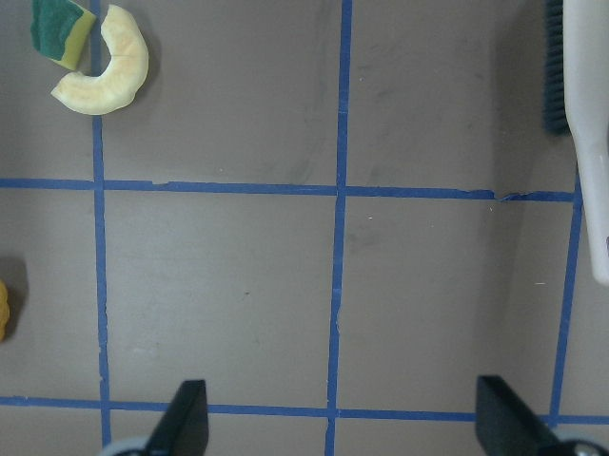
> What is the forward (approach-axis) distance from the jaw tips to the brush handle @ <584, 16>?
Approx. 228 millimetres.
> sideways offset the brush handle @ <584, 16> vs gripper
222 millimetres right or so.
